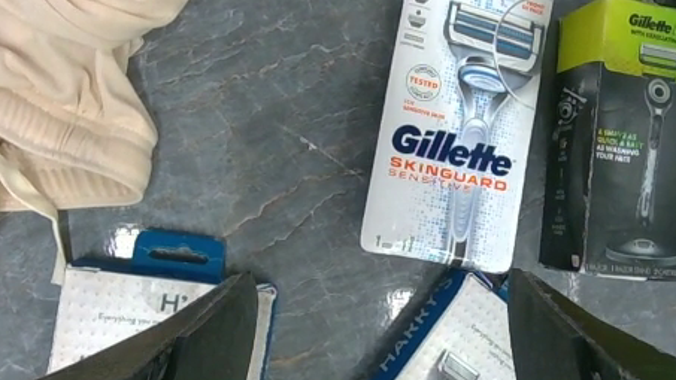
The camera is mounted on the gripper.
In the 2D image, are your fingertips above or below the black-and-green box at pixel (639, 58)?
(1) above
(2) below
2

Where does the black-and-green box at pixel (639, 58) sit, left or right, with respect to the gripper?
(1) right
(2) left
1

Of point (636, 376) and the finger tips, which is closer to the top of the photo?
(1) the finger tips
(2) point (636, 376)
1

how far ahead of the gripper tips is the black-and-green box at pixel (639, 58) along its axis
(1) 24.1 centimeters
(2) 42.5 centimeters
1

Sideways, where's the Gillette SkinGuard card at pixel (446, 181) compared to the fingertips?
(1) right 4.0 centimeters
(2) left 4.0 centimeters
1

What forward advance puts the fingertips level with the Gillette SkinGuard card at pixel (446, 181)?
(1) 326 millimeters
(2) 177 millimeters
2

